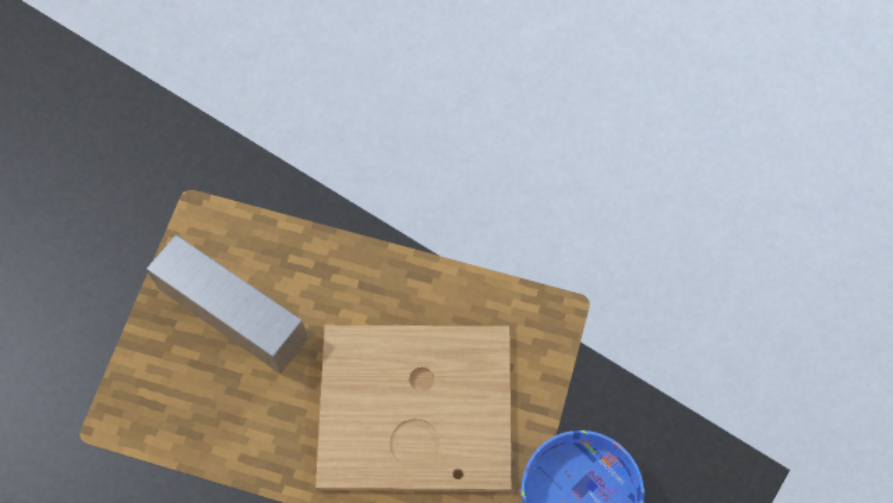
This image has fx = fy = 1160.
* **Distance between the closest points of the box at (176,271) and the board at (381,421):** 0.017 meters
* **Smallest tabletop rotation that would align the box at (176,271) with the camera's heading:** 54°
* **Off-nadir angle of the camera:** 24°
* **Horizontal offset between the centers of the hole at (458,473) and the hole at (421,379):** 0.102 meters
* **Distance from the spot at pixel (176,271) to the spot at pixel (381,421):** 0.253 meters
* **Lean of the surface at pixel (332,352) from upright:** 90°
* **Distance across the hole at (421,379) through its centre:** 0.025 meters
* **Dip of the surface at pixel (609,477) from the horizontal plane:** 0°
